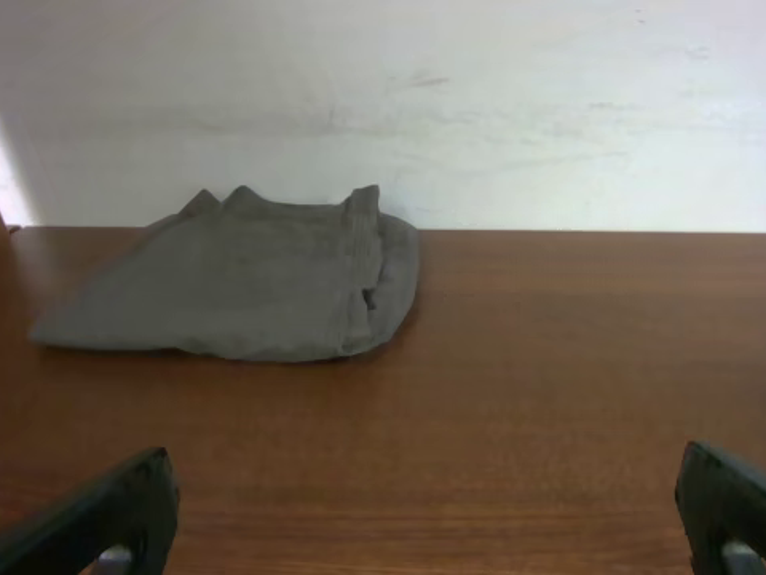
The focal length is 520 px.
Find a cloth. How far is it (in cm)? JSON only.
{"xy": [257, 280], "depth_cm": 47.0}
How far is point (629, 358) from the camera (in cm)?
40.8
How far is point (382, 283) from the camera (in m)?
0.454
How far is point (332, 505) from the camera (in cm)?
29.0
